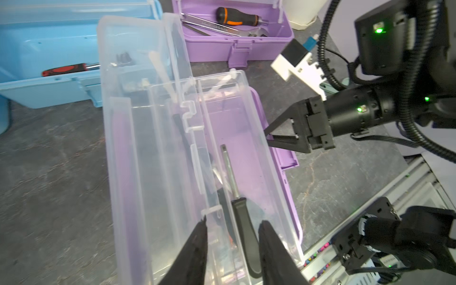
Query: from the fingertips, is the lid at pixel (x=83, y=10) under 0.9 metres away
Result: Yes
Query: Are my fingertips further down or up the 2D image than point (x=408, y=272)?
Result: Up
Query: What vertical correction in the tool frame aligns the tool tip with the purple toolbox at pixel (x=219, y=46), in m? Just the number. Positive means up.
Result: 0.102
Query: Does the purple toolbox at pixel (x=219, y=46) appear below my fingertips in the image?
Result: No
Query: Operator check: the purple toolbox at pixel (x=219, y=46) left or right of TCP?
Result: left
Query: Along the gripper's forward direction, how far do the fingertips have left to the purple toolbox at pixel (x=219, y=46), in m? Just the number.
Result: 0.335
